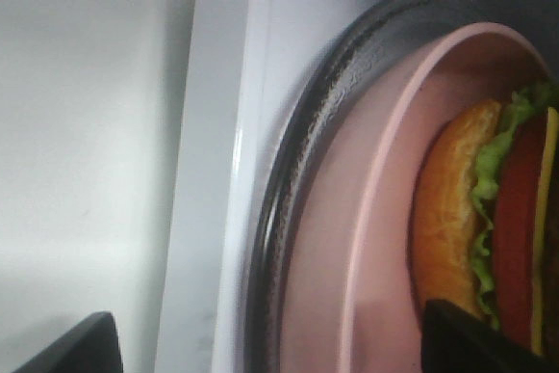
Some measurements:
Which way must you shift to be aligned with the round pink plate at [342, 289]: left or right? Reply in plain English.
The round pink plate at [342, 289] lies to the gripper's right.
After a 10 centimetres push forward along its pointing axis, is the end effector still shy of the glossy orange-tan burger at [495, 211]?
no
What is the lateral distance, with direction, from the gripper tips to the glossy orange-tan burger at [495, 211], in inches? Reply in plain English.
Lining my fingers up with the glossy orange-tan burger at [495, 211] takes a sideways move of 2.9 inches to the right.
